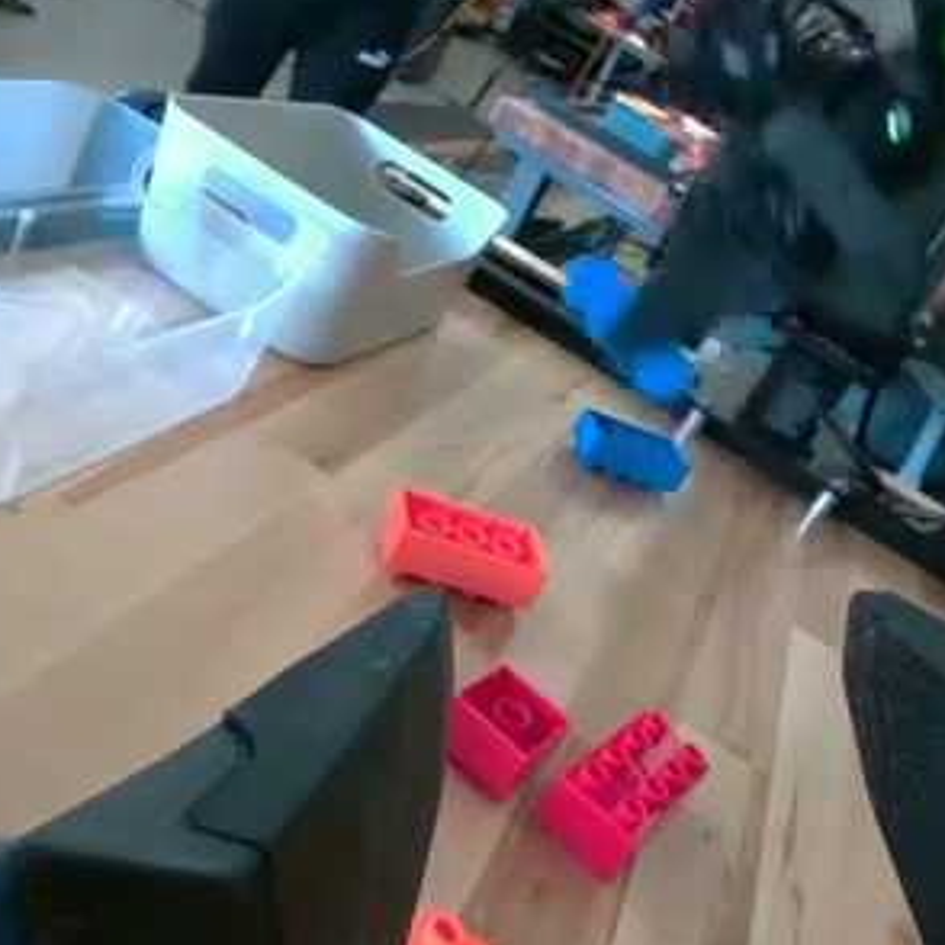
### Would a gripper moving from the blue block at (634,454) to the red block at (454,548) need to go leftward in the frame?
yes

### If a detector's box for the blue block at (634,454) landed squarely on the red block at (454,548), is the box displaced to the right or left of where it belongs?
left

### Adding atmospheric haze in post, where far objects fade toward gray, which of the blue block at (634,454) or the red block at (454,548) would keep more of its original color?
the red block

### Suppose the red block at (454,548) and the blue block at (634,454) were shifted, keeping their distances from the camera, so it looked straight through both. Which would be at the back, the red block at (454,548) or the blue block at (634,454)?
the blue block

